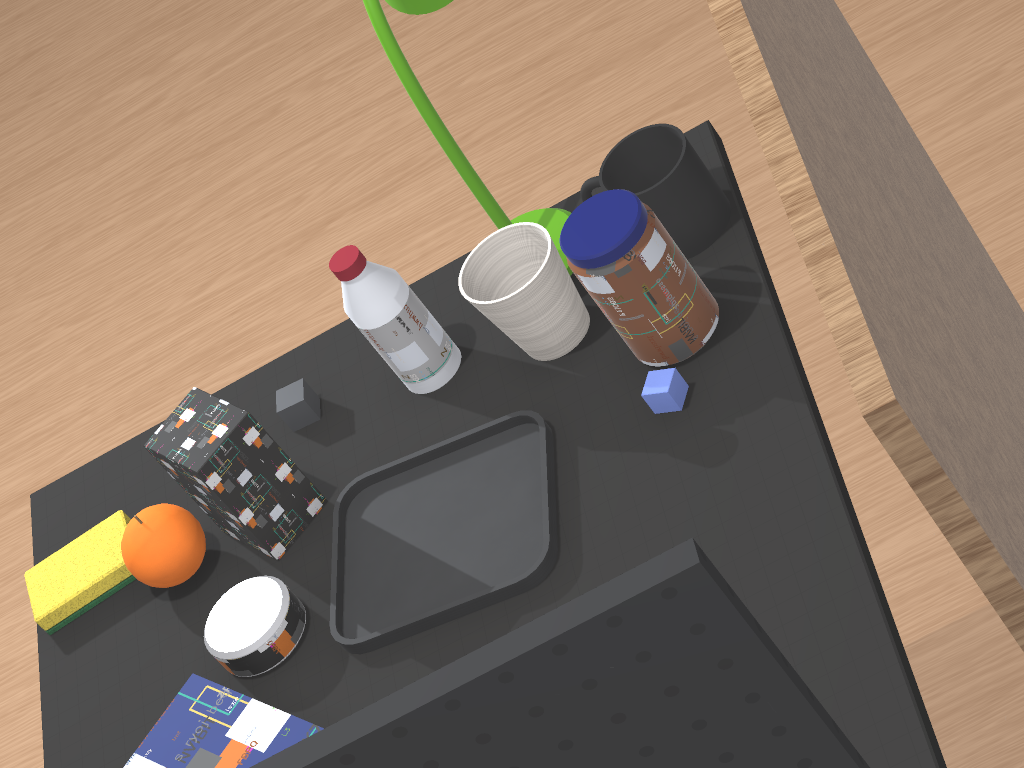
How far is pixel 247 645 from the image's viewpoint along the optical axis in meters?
2.52

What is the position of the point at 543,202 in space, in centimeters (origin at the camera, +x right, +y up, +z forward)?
(4.5, 26.1, 435.2)

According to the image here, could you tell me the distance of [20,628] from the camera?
4.33m

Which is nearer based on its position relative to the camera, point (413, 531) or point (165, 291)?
point (413, 531)

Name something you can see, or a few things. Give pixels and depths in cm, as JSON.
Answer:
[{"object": "sponge", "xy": [79, 575], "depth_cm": 271.4}]

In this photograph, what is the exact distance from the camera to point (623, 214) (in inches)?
96.59

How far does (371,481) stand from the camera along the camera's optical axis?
2619mm

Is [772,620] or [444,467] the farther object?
[444,467]

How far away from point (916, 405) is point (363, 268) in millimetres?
983

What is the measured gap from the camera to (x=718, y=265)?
2580mm

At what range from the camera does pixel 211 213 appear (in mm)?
4768

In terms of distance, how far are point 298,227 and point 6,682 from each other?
0.84 m

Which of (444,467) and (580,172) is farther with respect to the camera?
(580,172)

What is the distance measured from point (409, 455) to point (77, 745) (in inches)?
14.92

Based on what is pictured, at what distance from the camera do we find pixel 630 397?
2529mm

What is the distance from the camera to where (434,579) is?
8.213 ft

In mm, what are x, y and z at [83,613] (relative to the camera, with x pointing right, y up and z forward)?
(-384, -206, 2715)

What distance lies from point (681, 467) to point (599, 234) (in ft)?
0.66
